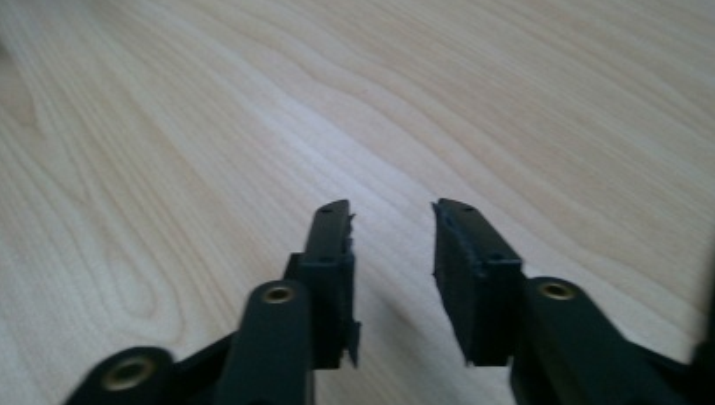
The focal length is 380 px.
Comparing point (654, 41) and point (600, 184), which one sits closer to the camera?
point (600, 184)

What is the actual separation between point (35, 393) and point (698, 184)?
25.0 cm

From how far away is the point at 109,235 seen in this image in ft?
0.448

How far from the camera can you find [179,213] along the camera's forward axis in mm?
143

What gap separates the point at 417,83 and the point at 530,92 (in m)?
0.054

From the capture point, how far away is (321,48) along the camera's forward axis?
0.631 ft

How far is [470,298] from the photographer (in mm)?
75

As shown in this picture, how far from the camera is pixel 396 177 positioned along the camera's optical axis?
154 millimetres

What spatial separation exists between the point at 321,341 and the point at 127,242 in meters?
0.097

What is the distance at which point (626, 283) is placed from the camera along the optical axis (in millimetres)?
135

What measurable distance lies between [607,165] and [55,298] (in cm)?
21.5

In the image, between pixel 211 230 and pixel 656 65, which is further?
pixel 656 65

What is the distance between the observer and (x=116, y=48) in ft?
0.608

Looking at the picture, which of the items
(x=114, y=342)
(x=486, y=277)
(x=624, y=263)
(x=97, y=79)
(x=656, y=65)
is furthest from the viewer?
(x=656, y=65)

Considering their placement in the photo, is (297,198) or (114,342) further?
(297,198)

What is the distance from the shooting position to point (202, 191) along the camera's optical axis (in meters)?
0.148

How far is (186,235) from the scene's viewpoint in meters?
0.138

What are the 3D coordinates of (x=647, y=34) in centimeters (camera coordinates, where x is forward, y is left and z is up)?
(21.0, -16.2, 9.4)

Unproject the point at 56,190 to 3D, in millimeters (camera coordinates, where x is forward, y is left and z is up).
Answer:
(145, 115, 5)

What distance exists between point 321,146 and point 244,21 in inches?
3.63

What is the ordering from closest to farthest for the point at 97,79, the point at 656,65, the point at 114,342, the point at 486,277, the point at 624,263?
the point at 486,277 → the point at 114,342 → the point at 624,263 → the point at 97,79 → the point at 656,65

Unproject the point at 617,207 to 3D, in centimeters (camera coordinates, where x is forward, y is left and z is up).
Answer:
(15.1, -10.5, -0.2)
